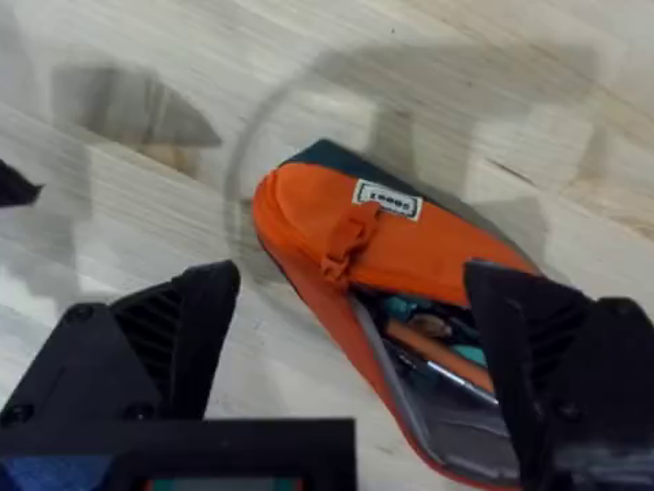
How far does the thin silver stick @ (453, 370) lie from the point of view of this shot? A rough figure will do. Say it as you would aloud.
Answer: two hundred eighty-five millimetres
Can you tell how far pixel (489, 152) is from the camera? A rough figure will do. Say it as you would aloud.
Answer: two hundred ninety-seven millimetres
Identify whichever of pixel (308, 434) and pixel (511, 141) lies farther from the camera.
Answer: pixel (511, 141)
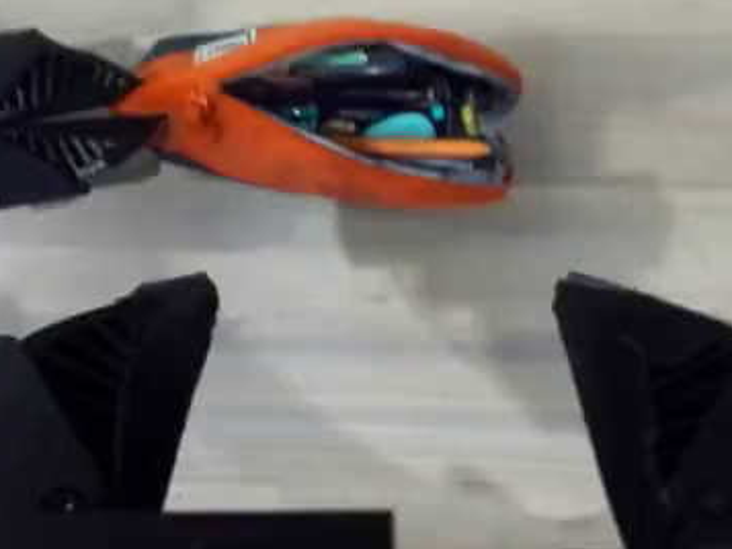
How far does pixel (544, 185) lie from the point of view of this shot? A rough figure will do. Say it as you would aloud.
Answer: four hundred fifty-eight millimetres
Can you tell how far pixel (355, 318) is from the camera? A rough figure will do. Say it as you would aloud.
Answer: four hundred eighty-seven millimetres
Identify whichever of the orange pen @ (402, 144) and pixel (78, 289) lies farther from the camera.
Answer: pixel (78, 289)
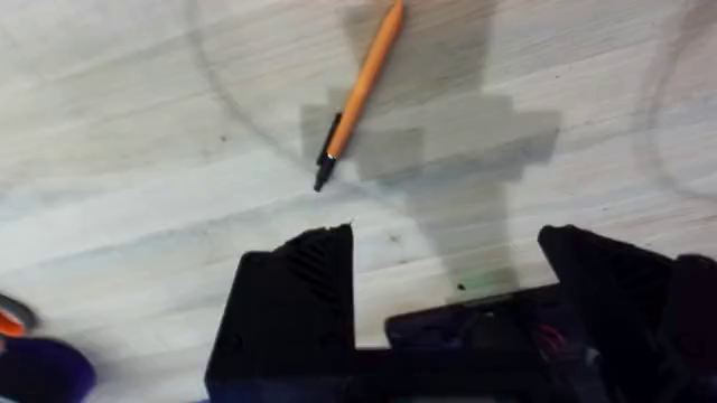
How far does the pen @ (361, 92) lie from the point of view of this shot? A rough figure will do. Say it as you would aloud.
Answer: two hundred eighty-three millimetres
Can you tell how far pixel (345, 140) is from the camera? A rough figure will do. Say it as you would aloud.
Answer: three hundred three millimetres
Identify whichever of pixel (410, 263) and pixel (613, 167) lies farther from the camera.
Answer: pixel (410, 263)
